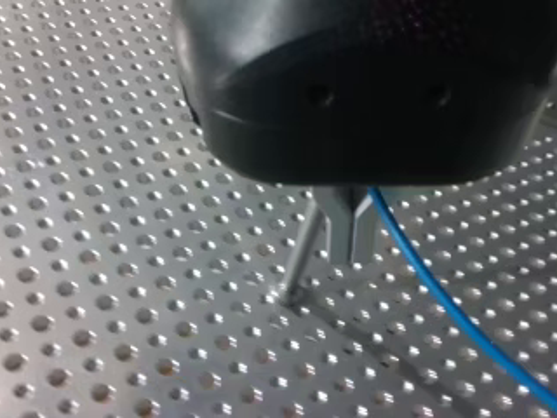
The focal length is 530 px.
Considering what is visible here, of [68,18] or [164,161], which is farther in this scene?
[68,18]

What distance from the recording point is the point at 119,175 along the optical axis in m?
0.310

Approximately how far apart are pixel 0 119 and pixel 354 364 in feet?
0.806

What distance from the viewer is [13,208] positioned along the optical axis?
11.22 inches

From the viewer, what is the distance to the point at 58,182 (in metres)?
0.303

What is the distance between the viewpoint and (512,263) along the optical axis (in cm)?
31.7

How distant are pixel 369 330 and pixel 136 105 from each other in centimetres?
20.4

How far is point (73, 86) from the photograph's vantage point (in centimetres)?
35.0

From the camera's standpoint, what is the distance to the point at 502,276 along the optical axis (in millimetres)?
310

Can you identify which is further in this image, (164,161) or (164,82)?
(164,82)

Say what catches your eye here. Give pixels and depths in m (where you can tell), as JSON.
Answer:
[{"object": "thin post", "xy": [301, 253], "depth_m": 0.247}, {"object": "blue cable", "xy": [448, 302]}]

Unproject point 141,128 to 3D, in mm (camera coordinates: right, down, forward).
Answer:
(-86, -51, 341)

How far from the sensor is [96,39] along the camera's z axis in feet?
1.263

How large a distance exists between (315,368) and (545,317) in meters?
0.143

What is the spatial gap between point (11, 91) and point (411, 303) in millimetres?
272

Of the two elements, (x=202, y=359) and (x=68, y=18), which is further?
(x=68, y=18)

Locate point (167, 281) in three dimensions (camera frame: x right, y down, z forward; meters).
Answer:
(-0.056, 0.037, 0.273)

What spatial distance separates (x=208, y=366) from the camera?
247 mm
